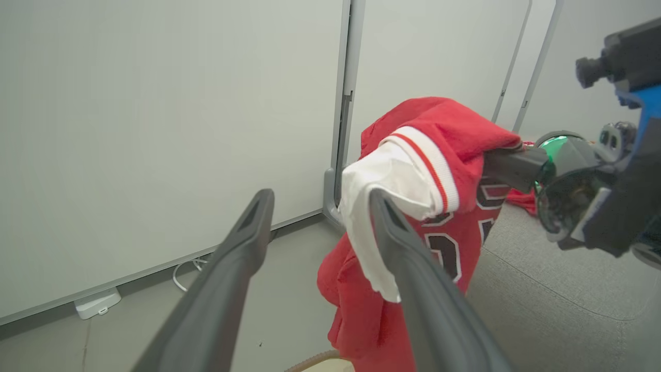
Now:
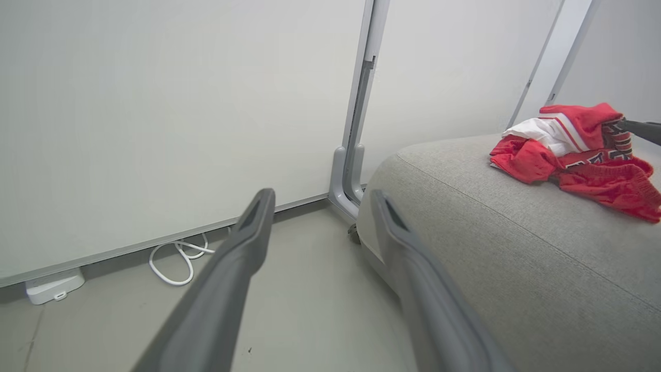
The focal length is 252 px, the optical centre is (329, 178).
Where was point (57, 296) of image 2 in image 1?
[100, 311]
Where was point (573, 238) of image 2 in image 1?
[496, 239]
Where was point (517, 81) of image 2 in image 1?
[492, 91]
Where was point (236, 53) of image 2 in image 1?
[235, 105]
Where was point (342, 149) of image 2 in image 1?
[331, 170]
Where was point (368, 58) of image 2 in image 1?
[347, 92]
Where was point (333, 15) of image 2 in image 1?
[312, 63]
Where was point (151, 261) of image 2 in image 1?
[174, 278]
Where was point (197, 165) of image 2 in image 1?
[208, 195]
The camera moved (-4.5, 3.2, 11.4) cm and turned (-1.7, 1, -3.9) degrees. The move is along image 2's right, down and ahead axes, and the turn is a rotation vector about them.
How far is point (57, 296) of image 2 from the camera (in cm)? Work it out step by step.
Same point in image 1: (100, 311)
Lens distortion: too large to triangulate
Estimated depth: about 48.4 cm
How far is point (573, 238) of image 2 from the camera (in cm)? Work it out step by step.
Same point in image 1: (496, 239)
Lens distortion: too large to triangulate
Estimated depth: about 30.5 cm
